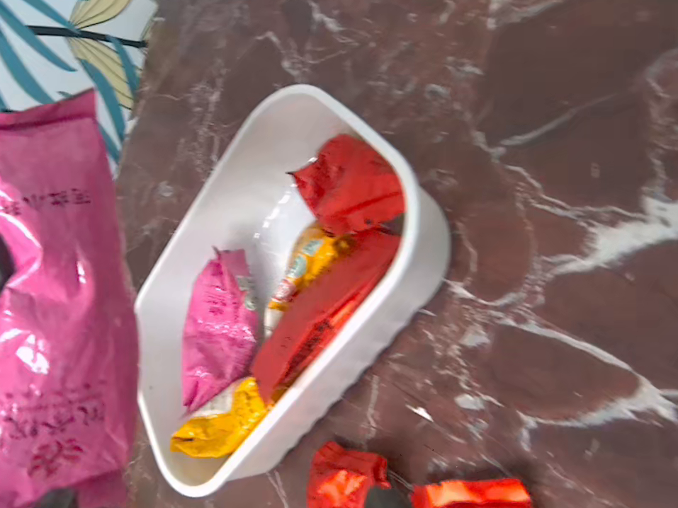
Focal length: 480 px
1. Compute the depth of the surface at column 409, row 485 in camera coordinates. Give it in millimeters. Leave out the unit.
286
2. is the surface at column 10, row 164 behind the surface at column 264, row 426 depth-wise
nope
3. I'm trying to figure out if the surface at column 438, row 434 or the surface at column 124, row 159 is closer to the camera. Which?
surface at column 438, row 434
4. Guess how far the surface at column 4, row 370 is from the lens. Give it in millimeters. Leave out the unit.
120
